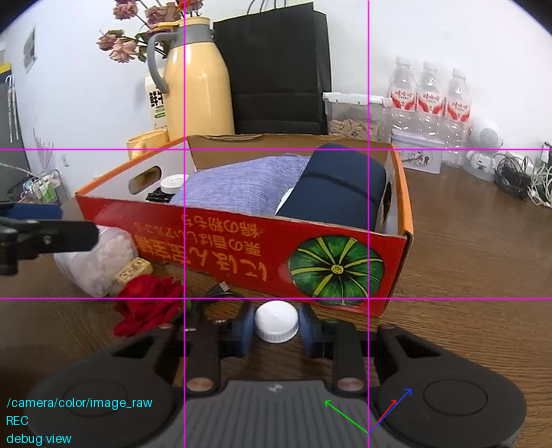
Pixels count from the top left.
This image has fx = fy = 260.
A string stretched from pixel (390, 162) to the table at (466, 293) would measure 7in.
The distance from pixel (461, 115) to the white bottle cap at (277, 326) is 21in.
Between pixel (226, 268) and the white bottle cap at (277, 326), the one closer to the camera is the white bottle cap at (277, 326).
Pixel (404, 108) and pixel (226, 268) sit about 19in from each other.
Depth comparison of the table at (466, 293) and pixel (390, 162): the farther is pixel (390, 162).
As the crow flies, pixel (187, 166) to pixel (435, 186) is 16in.
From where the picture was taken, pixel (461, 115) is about 15in away.
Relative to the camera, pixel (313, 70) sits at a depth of 16in.
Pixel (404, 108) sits 17in from the camera.
